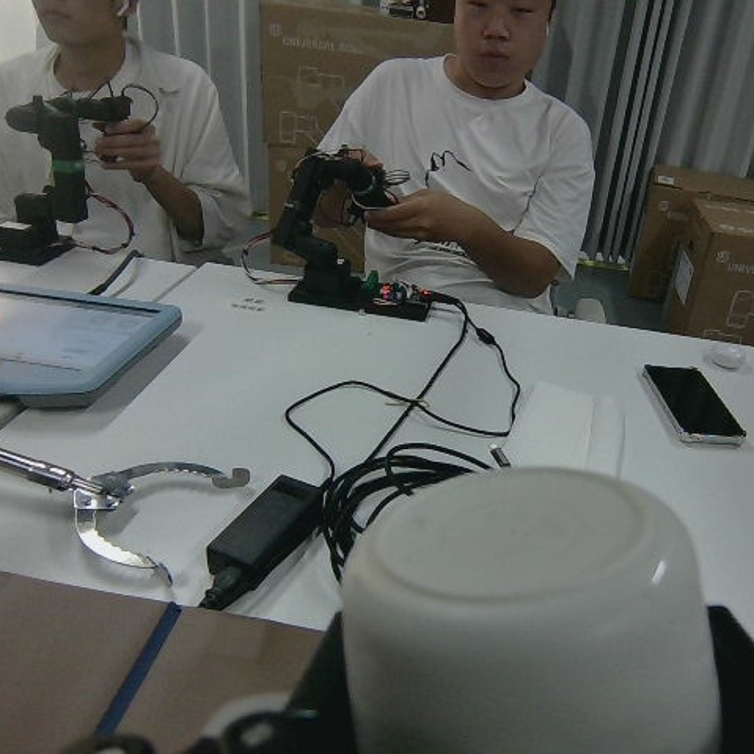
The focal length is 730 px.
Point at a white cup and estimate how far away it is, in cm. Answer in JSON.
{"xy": [525, 616], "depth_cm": 9.7}
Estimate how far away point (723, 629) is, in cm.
13.9
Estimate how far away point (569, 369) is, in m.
0.948
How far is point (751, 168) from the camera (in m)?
3.098
